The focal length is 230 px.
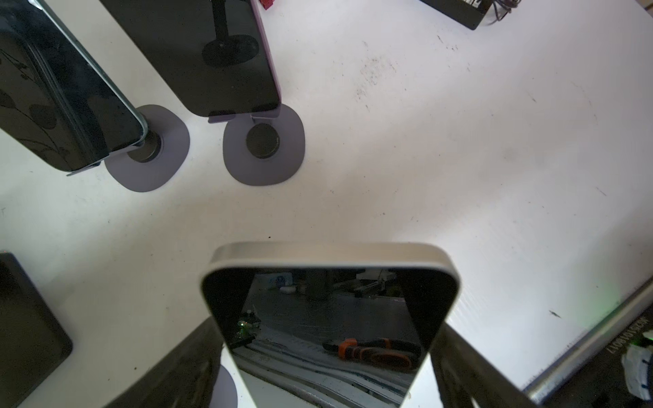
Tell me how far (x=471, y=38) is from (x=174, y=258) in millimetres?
369

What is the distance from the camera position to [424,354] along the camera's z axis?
0.079 m

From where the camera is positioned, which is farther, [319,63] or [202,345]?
[319,63]

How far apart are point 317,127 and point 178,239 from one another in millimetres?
168

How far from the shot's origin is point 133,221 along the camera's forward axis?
0.219 meters

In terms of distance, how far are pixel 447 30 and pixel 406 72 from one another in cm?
6.7

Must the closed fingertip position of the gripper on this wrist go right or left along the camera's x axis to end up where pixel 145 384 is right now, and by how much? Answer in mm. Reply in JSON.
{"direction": "left", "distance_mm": 50}

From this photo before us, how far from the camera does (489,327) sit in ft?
0.649

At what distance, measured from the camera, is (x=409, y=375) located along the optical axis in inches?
3.39

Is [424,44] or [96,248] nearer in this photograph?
[96,248]

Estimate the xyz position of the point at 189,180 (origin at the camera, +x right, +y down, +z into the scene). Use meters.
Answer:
(-0.135, -0.021, 0.225)

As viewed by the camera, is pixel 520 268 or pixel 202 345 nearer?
pixel 202 345

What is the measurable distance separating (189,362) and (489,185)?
0.839 feet

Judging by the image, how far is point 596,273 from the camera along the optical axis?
20.4 centimetres

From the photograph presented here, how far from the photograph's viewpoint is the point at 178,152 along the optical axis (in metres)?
0.228

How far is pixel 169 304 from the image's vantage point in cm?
20.6

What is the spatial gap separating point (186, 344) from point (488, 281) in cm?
23.3

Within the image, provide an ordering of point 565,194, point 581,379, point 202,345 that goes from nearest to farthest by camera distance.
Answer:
point 202,345 < point 581,379 < point 565,194

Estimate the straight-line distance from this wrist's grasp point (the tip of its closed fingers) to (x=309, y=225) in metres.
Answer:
0.125

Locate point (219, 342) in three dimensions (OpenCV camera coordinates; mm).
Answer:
(-41, 51, 88)

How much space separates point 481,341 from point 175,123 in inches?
13.65

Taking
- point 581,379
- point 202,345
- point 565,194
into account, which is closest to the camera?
point 202,345

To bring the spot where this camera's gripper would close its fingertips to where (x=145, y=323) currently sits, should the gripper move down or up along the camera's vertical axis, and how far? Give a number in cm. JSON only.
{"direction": "down", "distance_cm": 5.0}

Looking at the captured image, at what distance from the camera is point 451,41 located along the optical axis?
0.245 m

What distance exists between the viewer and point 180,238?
215 millimetres

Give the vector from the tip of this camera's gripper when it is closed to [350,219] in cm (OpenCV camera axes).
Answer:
(2.3, -3.6, 12.0)

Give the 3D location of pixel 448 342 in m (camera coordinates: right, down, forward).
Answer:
(0.043, 0.046, 0.080)
